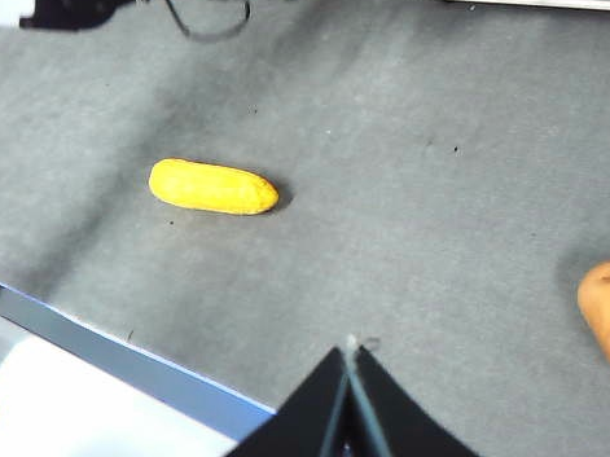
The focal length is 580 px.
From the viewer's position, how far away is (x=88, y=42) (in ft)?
2.50

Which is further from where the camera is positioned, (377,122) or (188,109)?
(188,109)

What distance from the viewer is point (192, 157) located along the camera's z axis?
60.6 cm

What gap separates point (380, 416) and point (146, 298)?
483mm

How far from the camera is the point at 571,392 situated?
0.37 m

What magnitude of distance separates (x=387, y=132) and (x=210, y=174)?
16.3cm

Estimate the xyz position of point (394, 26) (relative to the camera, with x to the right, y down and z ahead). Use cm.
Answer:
(8.8, -19.8, 57.5)

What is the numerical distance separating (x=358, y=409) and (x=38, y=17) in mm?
364

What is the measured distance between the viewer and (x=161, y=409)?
0.49m

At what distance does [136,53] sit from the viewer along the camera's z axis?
0.71 m

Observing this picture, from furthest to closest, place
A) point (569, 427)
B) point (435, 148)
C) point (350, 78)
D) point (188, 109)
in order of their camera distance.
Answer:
1. point (188, 109)
2. point (350, 78)
3. point (435, 148)
4. point (569, 427)

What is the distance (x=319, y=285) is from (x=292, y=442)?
39.8 cm

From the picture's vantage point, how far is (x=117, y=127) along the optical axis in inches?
26.40

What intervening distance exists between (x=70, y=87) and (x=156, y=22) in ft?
0.42

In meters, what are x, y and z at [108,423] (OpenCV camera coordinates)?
(-0.166, 0.166, 0.506)

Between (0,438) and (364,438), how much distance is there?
1.778 feet

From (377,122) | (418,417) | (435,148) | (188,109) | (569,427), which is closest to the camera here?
(418,417)

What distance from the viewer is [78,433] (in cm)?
51.3

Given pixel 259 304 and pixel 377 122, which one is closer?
pixel 259 304

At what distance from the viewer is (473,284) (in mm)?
431

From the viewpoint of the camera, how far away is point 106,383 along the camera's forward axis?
0.53 m

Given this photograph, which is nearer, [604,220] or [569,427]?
[569,427]

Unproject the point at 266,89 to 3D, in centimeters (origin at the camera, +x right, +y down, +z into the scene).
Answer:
(-3.9, -14.1, 60.7)
